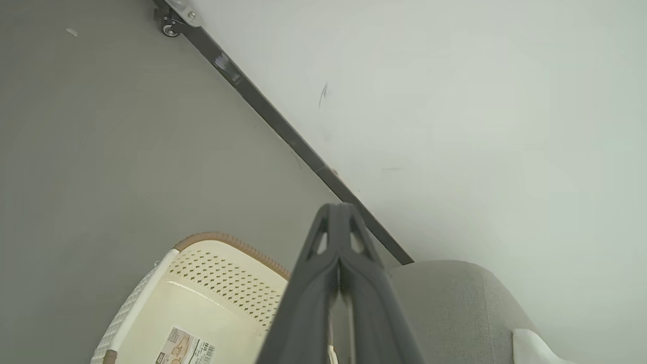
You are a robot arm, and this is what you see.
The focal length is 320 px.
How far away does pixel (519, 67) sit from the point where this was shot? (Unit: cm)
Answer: The depth of pixel (519, 67) is 62.5 cm.
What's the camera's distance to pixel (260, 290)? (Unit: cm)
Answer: The distance between the lens and pixel (260, 290) is 54.5 cm.
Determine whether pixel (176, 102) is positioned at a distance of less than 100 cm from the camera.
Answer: yes
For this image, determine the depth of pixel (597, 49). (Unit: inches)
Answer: The z-distance from the camera to pixel (597, 49) is 22.1 in.
